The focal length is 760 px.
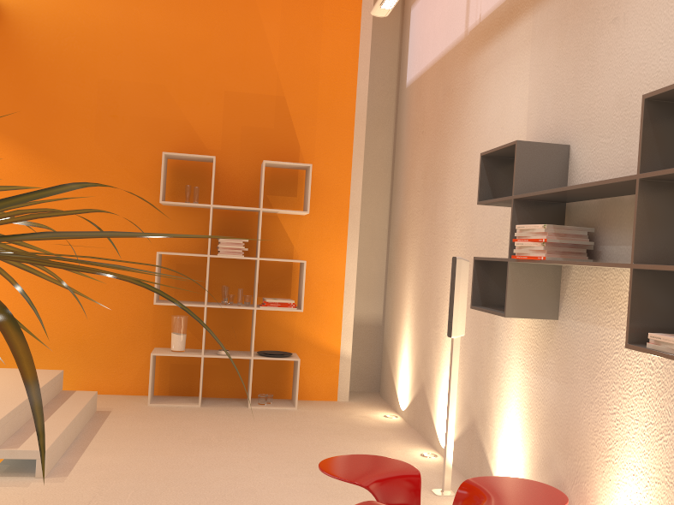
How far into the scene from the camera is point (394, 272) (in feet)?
22.0

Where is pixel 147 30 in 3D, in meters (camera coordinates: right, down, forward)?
(-1.56, -1.84, 6.36)

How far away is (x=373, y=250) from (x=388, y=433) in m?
2.12

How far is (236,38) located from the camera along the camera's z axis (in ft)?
21.2

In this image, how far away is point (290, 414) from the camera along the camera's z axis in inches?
235

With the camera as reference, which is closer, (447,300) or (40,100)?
(447,300)

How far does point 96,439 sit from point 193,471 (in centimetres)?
92

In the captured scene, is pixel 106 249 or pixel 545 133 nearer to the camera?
pixel 545 133

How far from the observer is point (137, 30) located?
20.8ft

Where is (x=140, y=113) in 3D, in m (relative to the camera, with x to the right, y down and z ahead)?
(-1.63, -1.15, 6.35)

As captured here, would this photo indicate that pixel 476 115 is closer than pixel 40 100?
Yes

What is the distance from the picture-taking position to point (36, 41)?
20.4 feet

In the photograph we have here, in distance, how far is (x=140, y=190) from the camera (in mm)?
6359

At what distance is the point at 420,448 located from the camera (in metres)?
5.13

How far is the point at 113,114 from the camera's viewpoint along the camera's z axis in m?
6.32

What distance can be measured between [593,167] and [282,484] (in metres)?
2.37

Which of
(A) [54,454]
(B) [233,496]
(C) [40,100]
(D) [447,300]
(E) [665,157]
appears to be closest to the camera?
(E) [665,157]

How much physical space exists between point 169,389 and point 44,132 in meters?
2.35

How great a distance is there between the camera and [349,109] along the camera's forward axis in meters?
6.61

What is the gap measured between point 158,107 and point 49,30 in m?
1.05

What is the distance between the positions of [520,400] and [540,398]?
246 millimetres

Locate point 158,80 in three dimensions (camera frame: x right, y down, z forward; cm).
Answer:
(-148, -143, 637)

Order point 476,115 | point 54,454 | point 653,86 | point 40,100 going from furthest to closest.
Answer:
point 40,100
point 476,115
point 54,454
point 653,86
